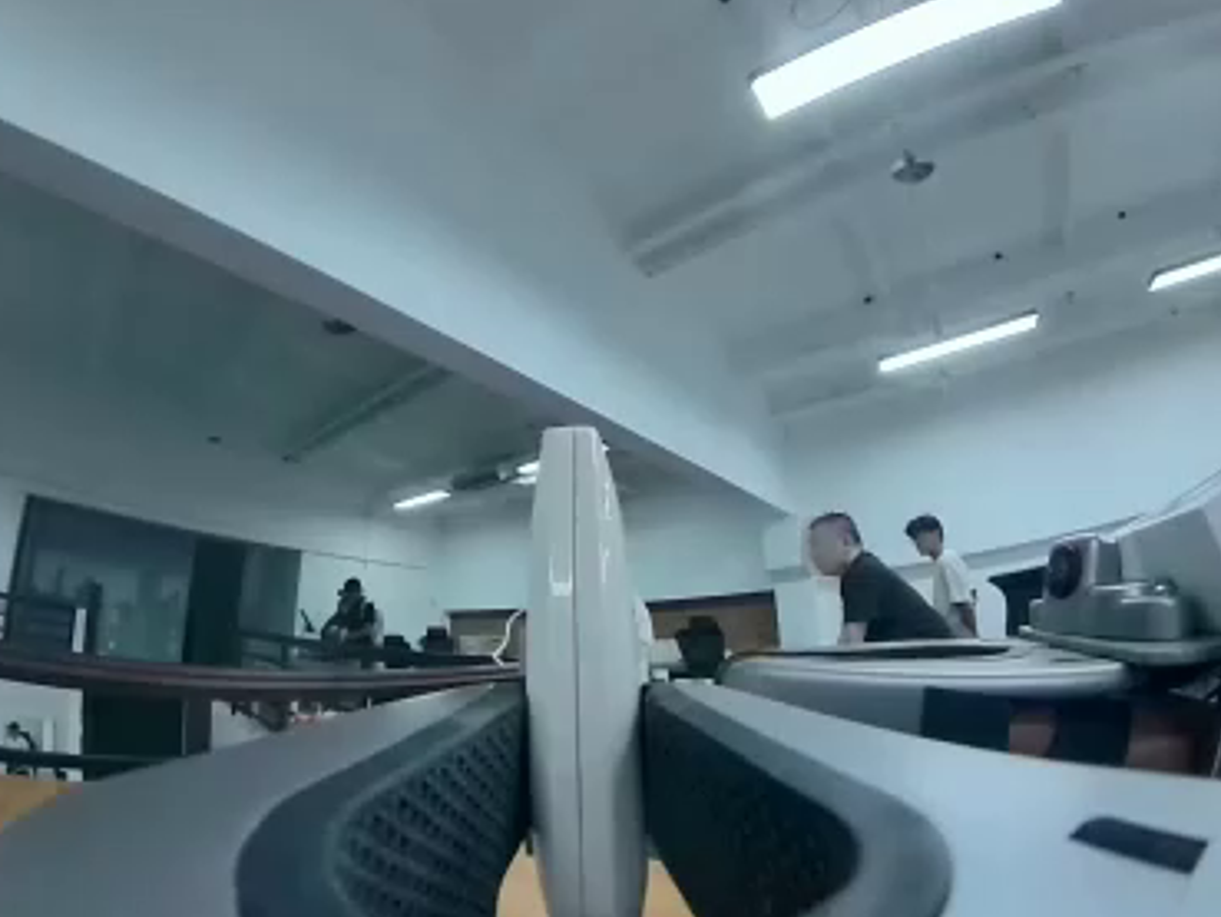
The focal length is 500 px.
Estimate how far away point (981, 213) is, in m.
3.116
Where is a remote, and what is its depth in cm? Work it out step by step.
Position in the image: (574, 667)
Edges: (527, 683), (643, 683)
Span in pixels = 643 - 527 = 116 px
True span ≈ 2.4 cm
Distance = focal length * true span / span in pixels = 500 * 2.4 / 116 = 10.3 cm
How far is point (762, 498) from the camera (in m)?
4.592
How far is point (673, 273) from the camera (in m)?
3.804
